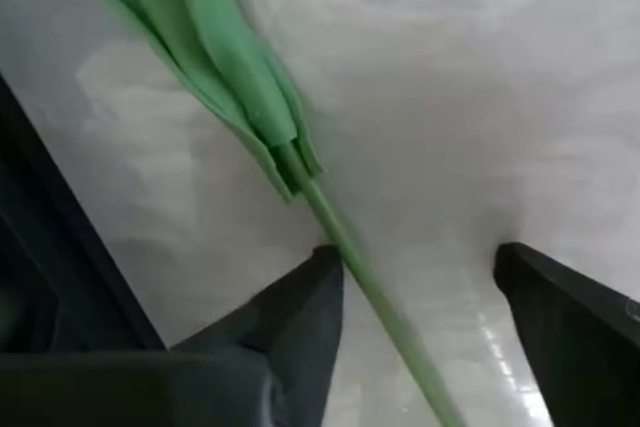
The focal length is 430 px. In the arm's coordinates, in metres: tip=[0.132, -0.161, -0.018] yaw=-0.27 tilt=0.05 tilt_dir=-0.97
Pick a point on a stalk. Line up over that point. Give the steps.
Stalk: at (363, 276)
Where the gripper would land: (425, 267)
Gap right in the image ≈ -0.016 m
Gap up in the image ≈ -0.001 m
Image right, in the arm's axes = (cos(yaw), sin(yaw)) = (cos(-0.27), sin(-0.27)) = (0.964, -0.267)
Image up, in the arm's axes = (-sin(yaw), cos(yaw)) = (0.267, 0.964)
Move = gap right × image right + gap up × image up = -0.016 × (0.964, -0.267) + (-0.001) × (0.267, 0.964) = (-0.016, 0.003) m
Target = tip + move = (0.132, -0.161) + (-0.016, 0.003) = (0.116, -0.158) m
Length of the move = √((-0.016)² + 0.003²) = 0.016 m
Lined up to begin with (within 0.02 m)? 0.016 < 0.02, so yes
